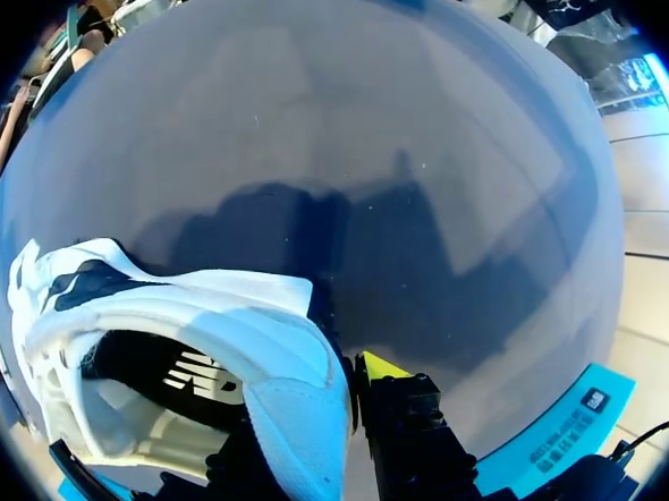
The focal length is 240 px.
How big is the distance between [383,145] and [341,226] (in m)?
0.063

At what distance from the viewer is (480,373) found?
0.169m

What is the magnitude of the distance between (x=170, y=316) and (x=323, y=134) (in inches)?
5.31

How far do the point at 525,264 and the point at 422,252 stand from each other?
0.120 meters

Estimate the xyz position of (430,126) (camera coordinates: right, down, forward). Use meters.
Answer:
(0.071, -0.095, 0.154)

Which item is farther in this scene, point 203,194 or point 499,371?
point 499,371

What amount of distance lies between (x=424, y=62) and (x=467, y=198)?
5.09 inches

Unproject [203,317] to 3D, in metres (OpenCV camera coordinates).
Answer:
(-0.046, 0.023, 0.073)

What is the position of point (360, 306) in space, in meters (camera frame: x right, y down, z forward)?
(0.016, 0.036, 0.151)

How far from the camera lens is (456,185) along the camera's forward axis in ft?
0.519

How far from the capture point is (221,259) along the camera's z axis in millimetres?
139

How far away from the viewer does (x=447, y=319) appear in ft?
0.527

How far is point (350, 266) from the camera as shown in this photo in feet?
0.490

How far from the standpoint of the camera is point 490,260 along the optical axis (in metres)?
0.165

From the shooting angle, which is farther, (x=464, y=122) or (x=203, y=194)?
(x=464, y=122)

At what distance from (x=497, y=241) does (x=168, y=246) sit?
0.812ft

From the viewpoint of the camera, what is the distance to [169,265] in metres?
0.133

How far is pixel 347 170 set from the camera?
0.147m

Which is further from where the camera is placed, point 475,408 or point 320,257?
point 475,408

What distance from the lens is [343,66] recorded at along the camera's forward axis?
0.144 metres

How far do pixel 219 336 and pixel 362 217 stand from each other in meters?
0.109
